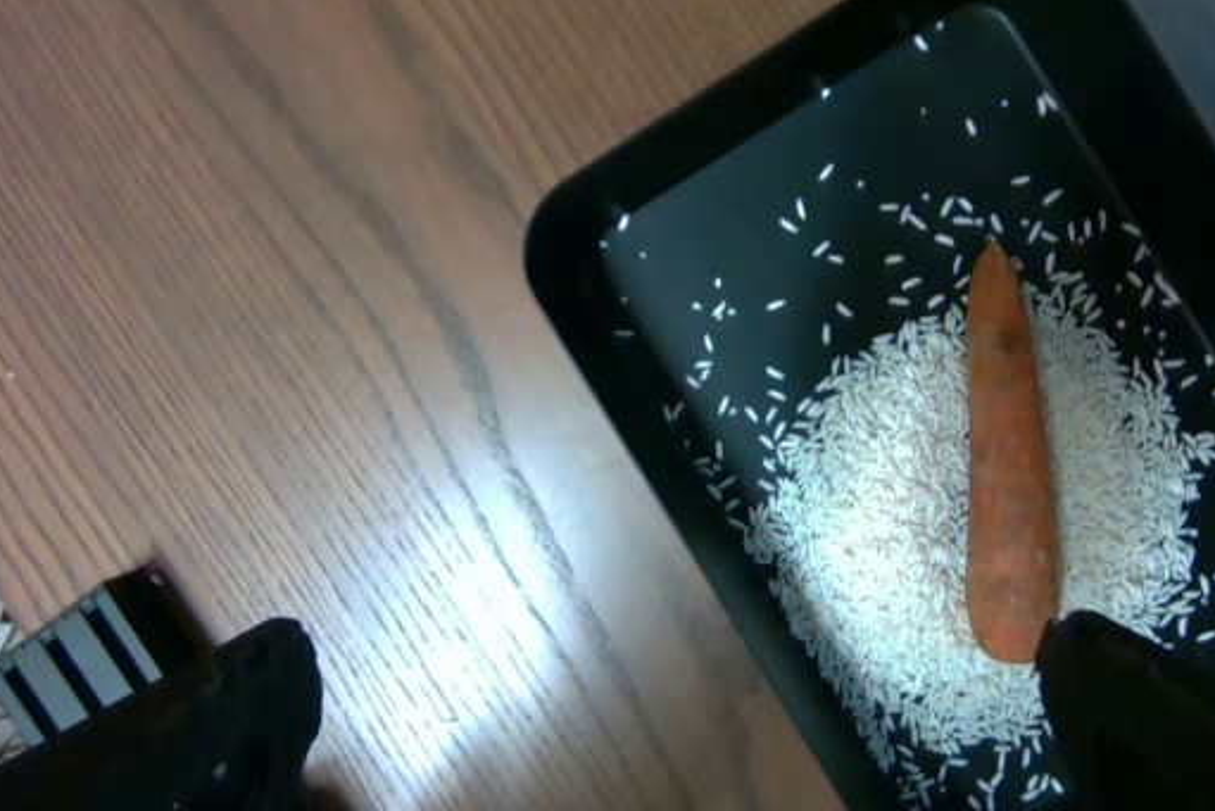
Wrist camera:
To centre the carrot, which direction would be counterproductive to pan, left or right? Left.
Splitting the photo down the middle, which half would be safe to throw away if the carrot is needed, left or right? Left.
